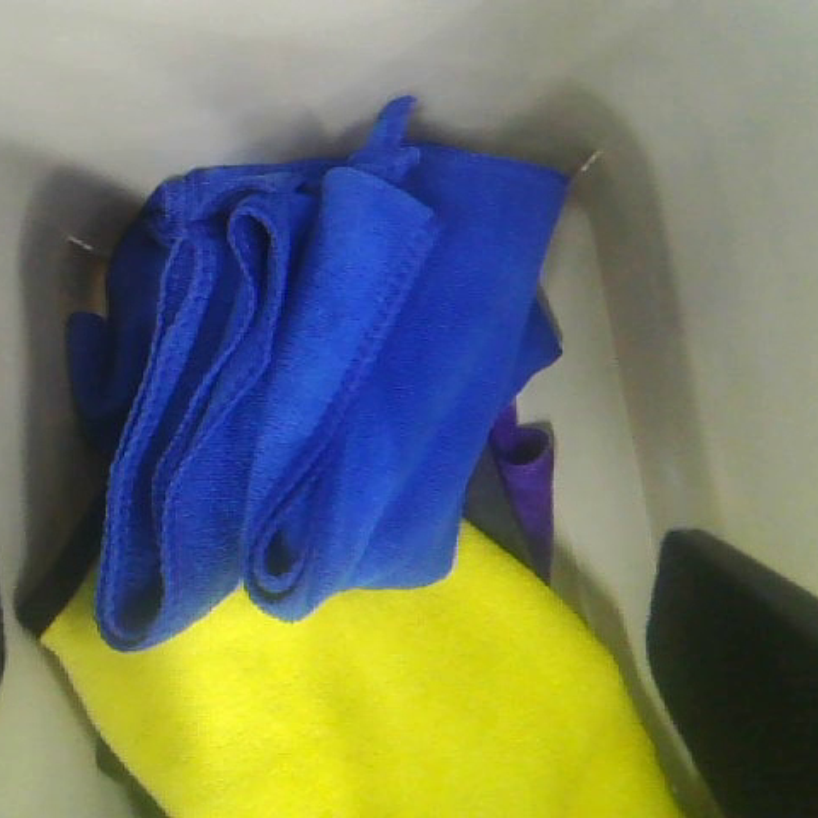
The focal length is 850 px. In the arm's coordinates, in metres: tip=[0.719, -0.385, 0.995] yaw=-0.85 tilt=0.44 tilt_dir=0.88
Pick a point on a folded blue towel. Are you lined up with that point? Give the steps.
Folded blue towel: pixel (319, 341)
Spot straight below the gripper: (341, 514)
Error right in the picture ≈ -0.006 m
Error up in the picture ≈ 0.053 m
Picture right, in the arm's axes = (cos(yaw), sin(yaw)) = (cos(-0.85), sin(-0.85)) = (0.660, -0.751)
Picture up, in the arm's axes = (-sin(yaw), cos(yaw)) = (0.751, 0.660)
Move = error right · picture right + error up · picture up = -0.006 · (0.660, -0.751) + 0.053 · (0.751, 0.660) = (0.036, 0.039) m
Target = tip + move = (0.719, -0.385) + (0.036, 0.039) = (0.755, -0.346) m
Length of the move = √(0.036² + 0.039²) = 0.053 m
Lined up (within 0.02 m)? 0.053 ≥ 0.02, so no
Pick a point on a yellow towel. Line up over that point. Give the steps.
Yellow towel: pixel (404, 718)
Spot straight below the gripper: (341, 514)
Error right in the picture ≈ 0.022 m
Error up in the picture ≈ -0.074 m
Picture right, in the arm's axes = (cos(yaw), sin(yaw)) = (cos(-0.85), sin(-0.85)) = (0.660, -0.751)
Picture up, in the arm's axes = (-sin(yaw), cos(yaw)) = (0.751, 0.660)
Move = error right · picture right + error up · picture up = 0.022 · (0.660, -0.751) + (-0.074) · (0.751, 0.660) = (-0.041, -0.065) m
Target = tip + move = (0.719, -0.385) + (-0.041, -0.065) = (0.678, -0.450) m
Length of the move = √((-0.041)² + (-0.065)²) = 0.077 m
Already lined up (within 0.02 m)? 0.077 ≥ 0.02, so no
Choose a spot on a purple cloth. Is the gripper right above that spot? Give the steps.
Purple cloth: pixel (524, 462)
Spot straight below the gripper: (341, 514)
Error right in the picture ≈ 0.072 m
Error up in the picture ≈ 0.015 m
Picture right, in the arm's axes = (cos(yaw), sin(yaw)) = (cos(-0.85), sin(-0.85)) = (0.660, -0.751)
Picture up, in the arm's axes = (-sin(yaw), cos(yaw)) = (0.751, 0.660)
Move = error right · picture right + error up · picture up = 0.072 · (0.660, -0.751) + 0.015 · (0.751, 0.660) = (0.059, -0.044) m
Target = tip + move = (0.719, -0.385) + (0.059, -0.044) = (0.778, -0.429) m
Length of the move = √(0.059² + (-0.044)²) = 0.074 m
Lined up (within 0.02 m)? 0.074 ≥ 0.02, so no
